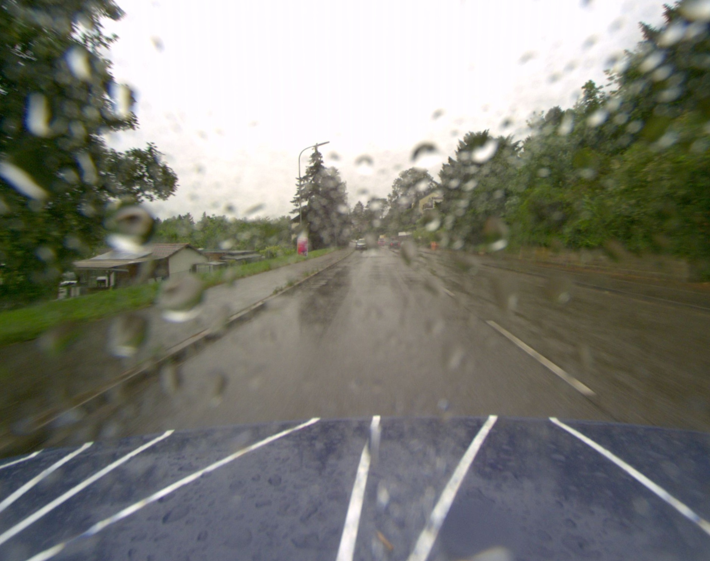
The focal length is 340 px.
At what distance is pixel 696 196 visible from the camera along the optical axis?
8.98 m

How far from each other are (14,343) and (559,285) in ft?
43.9

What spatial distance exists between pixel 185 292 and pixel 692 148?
609 inches

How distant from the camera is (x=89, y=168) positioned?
29.3 ft

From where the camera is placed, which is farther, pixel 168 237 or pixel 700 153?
pixel 168 237

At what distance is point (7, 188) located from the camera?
7777 millimetres

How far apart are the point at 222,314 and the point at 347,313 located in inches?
108

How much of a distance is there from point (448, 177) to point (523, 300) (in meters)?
33.8

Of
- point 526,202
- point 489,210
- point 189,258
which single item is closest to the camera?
point 526,202

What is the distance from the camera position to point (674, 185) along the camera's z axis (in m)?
9.16

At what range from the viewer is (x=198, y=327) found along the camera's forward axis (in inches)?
269

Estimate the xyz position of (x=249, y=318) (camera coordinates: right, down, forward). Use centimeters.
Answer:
(-221, 77, 766)

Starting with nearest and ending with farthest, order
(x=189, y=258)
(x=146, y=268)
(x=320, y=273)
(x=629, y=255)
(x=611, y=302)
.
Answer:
(x=611, y=302), (x=629, y=255), (x=320, y=273), (x=146, y=268), (x=189, y=258)

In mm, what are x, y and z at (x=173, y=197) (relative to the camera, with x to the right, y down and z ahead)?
(-6713, -3164, 13130)

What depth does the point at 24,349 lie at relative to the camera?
5398 mm

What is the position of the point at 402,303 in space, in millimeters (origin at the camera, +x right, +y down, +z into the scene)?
(1265, 578, 8919)

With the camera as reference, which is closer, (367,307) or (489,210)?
(367,307)

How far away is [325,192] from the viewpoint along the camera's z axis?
4953 centimetres

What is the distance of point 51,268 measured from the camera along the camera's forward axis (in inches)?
389

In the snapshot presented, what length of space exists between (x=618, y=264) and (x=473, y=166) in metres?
28.0

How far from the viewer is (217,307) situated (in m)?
8.65

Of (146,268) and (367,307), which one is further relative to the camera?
(146,268)

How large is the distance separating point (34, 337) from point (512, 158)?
3899 cm
